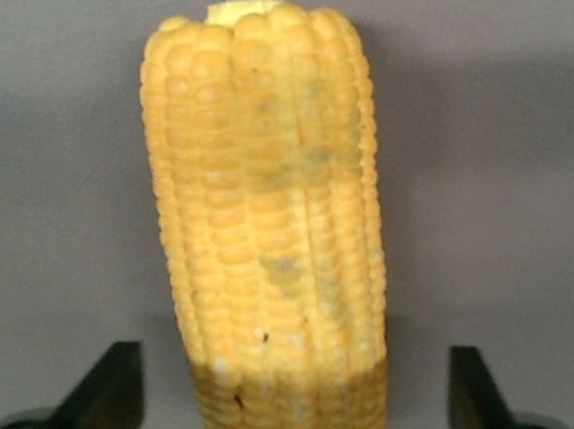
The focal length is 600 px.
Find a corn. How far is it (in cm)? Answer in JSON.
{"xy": [255, 92], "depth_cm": 11.3}
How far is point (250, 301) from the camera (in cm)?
12.3
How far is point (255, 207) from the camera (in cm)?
11.8
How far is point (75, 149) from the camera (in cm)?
16.0
